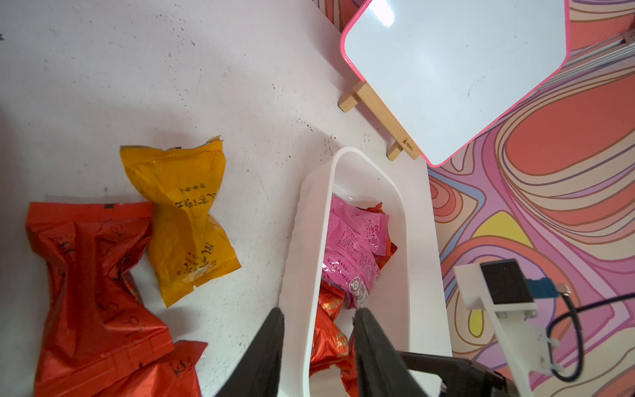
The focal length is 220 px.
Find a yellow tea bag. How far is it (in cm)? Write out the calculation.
Pixel: (175, 177)
Endpoints: (171, 148), (208, 281)
Apparent size = √((208 - 171)² + (281 - 148)²) = 138 px
Real size ≈ 8.8 cm
Depth = focal length × real size / apparent size = 220 × 8.8 / 138 = 14.0 cm
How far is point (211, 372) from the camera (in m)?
0.170
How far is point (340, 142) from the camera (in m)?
0.353
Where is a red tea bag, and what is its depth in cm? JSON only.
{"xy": [104, 336], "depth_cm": 11.5}
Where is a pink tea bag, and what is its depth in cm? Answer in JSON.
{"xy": [369, 224], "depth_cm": 28.0}
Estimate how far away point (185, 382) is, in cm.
12.7
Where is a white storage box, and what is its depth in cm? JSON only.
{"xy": [349, 177], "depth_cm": 30.8}
